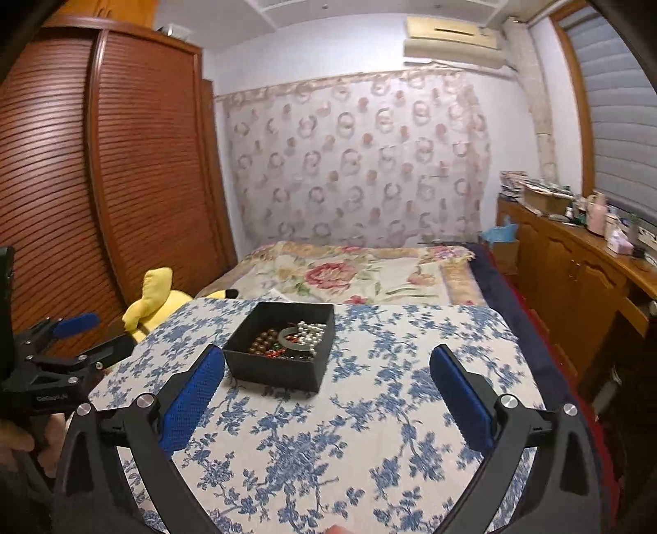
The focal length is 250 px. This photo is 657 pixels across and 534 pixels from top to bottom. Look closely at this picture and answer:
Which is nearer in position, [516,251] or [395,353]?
[395,353]

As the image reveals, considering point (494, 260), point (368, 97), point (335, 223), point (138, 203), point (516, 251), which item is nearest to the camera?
point (138, 203)

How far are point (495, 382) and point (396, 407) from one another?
143 millimetres

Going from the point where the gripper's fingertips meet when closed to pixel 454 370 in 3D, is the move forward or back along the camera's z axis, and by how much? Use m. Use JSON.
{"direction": "back", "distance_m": 0.046}

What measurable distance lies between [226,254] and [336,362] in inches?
53.03

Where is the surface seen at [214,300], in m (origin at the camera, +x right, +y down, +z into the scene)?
(-0.267, 0.056, 0.553)

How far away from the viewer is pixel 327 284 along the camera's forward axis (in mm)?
1178

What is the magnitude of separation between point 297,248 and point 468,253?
1029 mm

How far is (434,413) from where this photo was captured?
0.246 metres

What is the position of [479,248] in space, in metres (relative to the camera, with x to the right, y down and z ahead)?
(0.934, -0.177, 1.348)

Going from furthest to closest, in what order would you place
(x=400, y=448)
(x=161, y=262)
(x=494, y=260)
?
(x=494, y=260) → (x=161, y=262) → (x=400, y=448)

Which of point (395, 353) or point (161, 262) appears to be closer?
point (395, 353)

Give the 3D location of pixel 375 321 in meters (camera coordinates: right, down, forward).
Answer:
(0.084, 0.076, 0.430)

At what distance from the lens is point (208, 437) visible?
23.5cm

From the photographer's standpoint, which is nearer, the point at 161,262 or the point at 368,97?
the point at 161,262

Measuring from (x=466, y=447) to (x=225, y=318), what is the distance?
46.6 centimetres

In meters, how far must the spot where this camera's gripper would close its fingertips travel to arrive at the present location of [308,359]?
0.233

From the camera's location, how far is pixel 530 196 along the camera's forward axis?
127.5 centimetres

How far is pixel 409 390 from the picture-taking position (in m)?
0.284

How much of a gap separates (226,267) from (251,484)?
1.453m

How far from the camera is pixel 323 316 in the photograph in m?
0.393

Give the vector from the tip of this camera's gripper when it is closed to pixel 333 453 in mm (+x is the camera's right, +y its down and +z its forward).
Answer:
(5, 148, 90)

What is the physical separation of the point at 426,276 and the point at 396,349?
0.876 metres

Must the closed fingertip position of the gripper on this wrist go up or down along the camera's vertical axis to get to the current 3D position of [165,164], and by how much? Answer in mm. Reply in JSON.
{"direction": "up", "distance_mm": 568}

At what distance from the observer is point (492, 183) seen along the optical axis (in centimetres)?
176.3

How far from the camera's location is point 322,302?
1024 mm

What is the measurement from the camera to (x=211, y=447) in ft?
0.732
